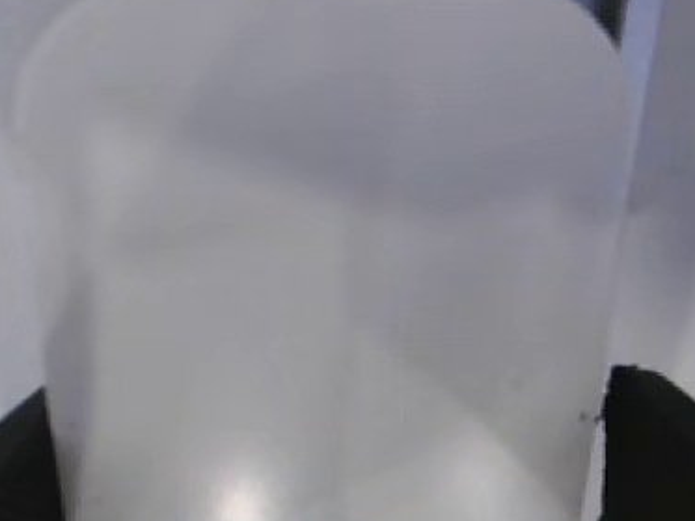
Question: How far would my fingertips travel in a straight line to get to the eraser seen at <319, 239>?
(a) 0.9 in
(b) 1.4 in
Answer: (b) 1.4 in

